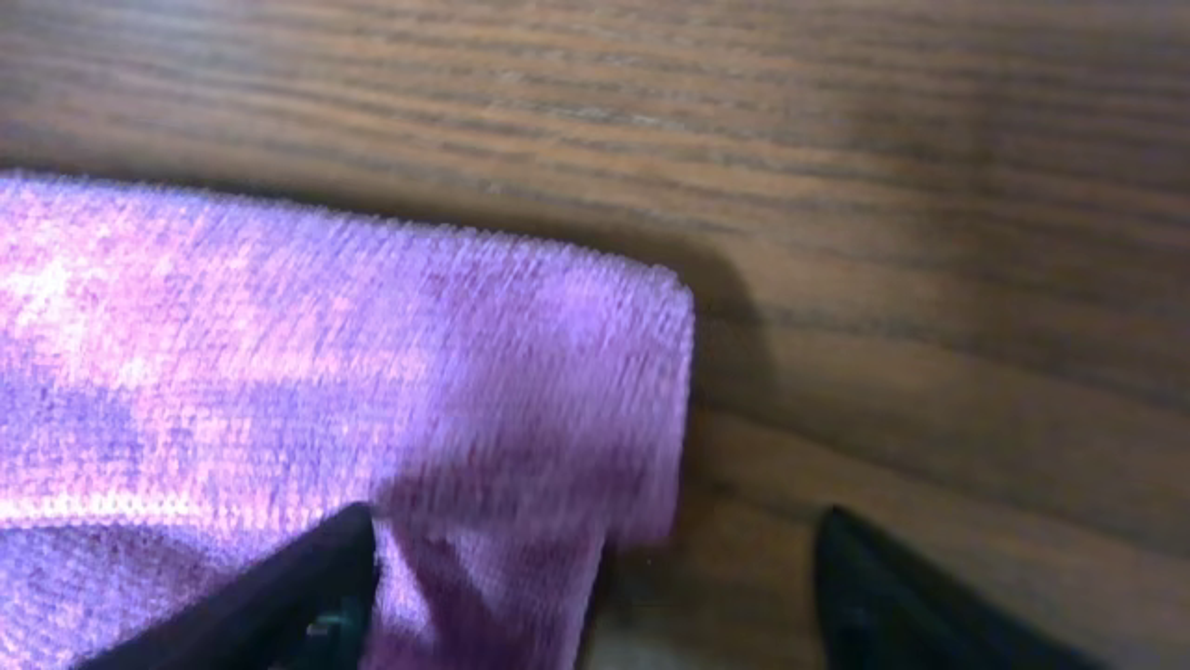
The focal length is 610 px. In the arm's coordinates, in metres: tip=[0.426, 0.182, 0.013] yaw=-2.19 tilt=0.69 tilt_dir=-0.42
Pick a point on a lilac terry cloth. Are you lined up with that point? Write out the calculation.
Lilac terry cloth: at (279, 361)
Where the gripper would land, going straight down: (594, 549)
Offset right in the image ≈ -0.052 m
Offset up in the image ≈ 0.030 m
Image right, in the arm's axes = (cos(yaw), sin(yaw)) = (cos(-2.19), sin(-2.19)) = (-0.580, -0.814)
Image up, in the arm's axes = (-sin(yaw), cos(yaw)) = (0.814, -0.580)
Move = offset right × image right + offset up × image up = -0.052 × (-0.580, -0.814) + 0.030 × (0.814, -0.580) = (0.055, 0.025) m
Target = tip + move = (0.426, 0.182) + (0.055, 0.025) = (0.481, 0.207) m
Distance to move = √(0.055² + 0.025²) = 0.060 m
Lined up (within 0.02 m)? 0.060 ≥ 0.02, so no
